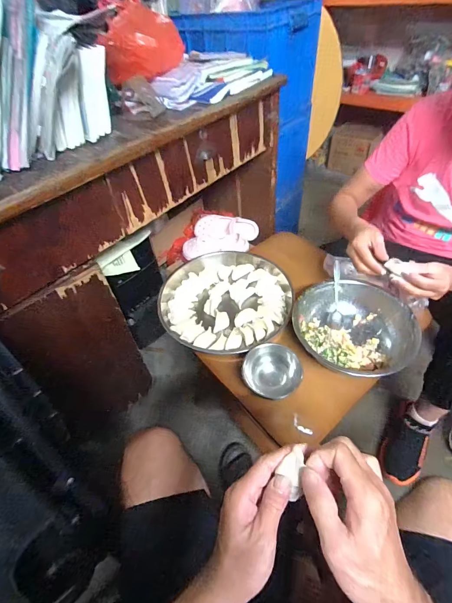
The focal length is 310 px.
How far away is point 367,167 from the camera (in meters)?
0.80

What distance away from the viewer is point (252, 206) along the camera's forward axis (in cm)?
124.3

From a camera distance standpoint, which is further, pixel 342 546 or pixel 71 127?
pixel 71 127

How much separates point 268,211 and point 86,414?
0.93 m

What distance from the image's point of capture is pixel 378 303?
685 millimetres

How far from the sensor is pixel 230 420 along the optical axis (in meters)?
1.02

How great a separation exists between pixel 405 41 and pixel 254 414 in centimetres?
237.7

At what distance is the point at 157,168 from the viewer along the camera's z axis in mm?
721

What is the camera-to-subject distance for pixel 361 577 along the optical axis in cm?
23.9

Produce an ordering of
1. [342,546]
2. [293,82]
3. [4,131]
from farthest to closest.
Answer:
[293,82]
[4,131]
[342,546]

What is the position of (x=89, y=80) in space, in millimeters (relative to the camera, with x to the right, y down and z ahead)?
(-256, -416, 581)

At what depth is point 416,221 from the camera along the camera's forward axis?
2.752ft

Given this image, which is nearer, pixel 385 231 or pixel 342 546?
pixel 342 546

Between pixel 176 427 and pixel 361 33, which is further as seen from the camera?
pixel 361 33

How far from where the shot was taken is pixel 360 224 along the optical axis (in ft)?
2.19

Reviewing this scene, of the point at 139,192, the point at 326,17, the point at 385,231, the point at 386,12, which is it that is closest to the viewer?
the point at 139,192

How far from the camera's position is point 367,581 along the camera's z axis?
238 millimetres

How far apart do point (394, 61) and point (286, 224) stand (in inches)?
57.19

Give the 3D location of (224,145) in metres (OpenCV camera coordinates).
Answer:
(-0.005, -0.427, 0.847)

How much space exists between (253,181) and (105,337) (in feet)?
2.60

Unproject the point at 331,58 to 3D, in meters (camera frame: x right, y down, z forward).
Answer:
(0.534, -1.229, 1.561)

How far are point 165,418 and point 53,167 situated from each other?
86.5 centimetres

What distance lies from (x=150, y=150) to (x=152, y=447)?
23.22 inches
